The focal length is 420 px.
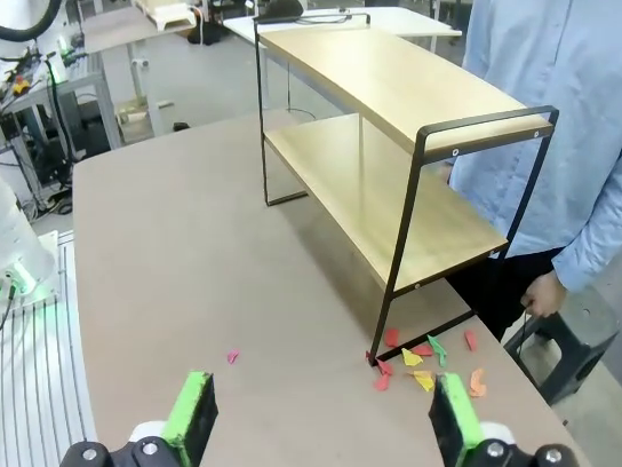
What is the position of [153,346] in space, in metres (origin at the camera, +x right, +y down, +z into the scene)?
(-0.243, 0.173, 0.599)

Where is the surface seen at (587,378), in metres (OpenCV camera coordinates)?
(1.030, 0.511, 1.240)

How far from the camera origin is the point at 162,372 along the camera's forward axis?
562 millimetres

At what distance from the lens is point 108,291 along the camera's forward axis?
695 millimetres

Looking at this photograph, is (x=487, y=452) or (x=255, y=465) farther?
(x=255, y=465)

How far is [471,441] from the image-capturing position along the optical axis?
9.1 cm

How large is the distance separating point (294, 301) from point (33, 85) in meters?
2.048

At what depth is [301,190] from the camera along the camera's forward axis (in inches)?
33.19

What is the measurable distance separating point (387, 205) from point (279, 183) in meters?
0.384

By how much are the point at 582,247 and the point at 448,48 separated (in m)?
3.147

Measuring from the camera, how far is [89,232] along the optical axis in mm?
825

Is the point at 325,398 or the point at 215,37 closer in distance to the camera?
the point at 325,398

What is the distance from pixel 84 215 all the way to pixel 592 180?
1009mm

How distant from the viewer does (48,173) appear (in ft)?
7.410

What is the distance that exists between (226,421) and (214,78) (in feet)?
10.590

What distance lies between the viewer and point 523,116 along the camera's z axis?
0.364m

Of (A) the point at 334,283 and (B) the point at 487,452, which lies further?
(A) the point at 334,283

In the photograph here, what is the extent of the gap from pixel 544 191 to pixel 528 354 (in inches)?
39.51

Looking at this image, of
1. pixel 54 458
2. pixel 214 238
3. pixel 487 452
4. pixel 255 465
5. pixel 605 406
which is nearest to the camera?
pixel 487 452

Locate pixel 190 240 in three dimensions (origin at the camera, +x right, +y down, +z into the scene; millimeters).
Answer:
(-229, 13, 770)

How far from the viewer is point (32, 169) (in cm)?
215.0

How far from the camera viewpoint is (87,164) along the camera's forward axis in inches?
41.62

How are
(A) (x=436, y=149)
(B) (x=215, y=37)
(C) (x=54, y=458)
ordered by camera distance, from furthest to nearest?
1. (B) (x=215, y=37)
2. (C) (x=54, y=458)
3. (A) (x=436, y=149)
